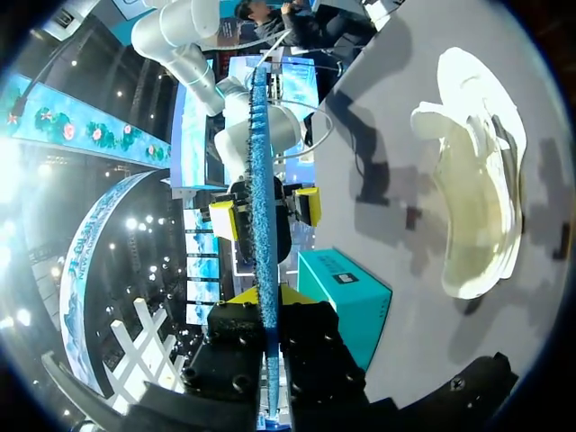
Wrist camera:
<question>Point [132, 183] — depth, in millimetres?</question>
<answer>Approx. 3751 millimetres</answer>
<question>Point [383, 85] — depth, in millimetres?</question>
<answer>Approx. 311 millimetres</answer>
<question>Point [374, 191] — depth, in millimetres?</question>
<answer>Approx. 424 millimetres</answer>
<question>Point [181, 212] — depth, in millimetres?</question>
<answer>Approx. 6013 millimetres</answer>
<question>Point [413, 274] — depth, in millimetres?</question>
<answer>Approx. 283 millimetres</answer>
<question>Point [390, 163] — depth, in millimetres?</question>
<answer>Approx. 352 millimetres</answer>
